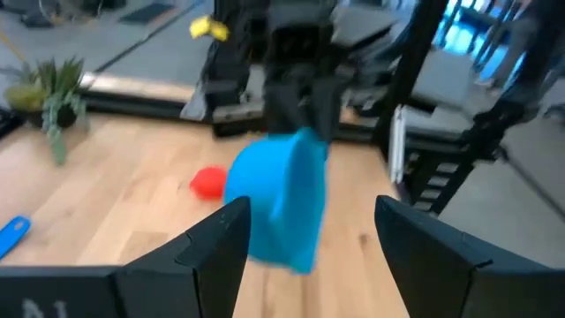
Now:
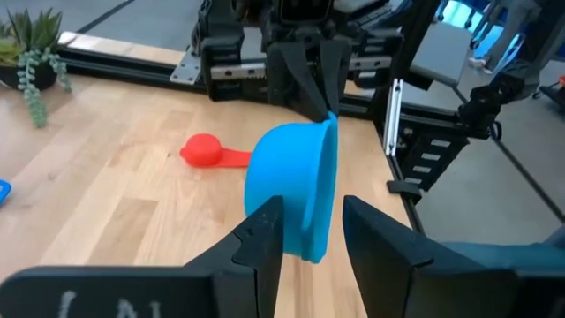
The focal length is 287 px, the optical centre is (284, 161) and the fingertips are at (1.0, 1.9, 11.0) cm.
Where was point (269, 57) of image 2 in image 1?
[265, 99]
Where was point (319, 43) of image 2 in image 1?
[312, 81]
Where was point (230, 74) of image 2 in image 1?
[230, 118]
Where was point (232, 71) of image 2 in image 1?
[232, 114]
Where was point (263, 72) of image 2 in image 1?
[261, 114]
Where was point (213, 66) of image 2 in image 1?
[215, 110]
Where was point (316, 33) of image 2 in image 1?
[309, 72]
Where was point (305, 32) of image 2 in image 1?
[297, 73]
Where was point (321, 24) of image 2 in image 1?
[315, 62]
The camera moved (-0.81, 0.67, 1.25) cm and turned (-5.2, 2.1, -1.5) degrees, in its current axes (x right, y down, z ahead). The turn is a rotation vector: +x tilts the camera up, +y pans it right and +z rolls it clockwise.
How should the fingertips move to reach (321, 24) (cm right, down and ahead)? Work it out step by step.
Same point in image 1: (315, 62)
Lens distortion: small, but the parallax is too slight for a reliable depth
Estimated depth ≈ 25.9 cm
Right of the camera = (x - centre x) · depth / focal length = (321 - 284) · 25.9 / 287 = 3.3 cm
Down from the camera = (y - centre y) · depth / focal length = (24 - 161) · 25.9 / 287 = -12.4 cm
From the fingertips = (right, down, depth) - fingertips = (3.3, -12.4, 25.9) - (1.0, 1.9, 11.0) = (2.3, -14.3, 14.9) cm
Between the fingers? no
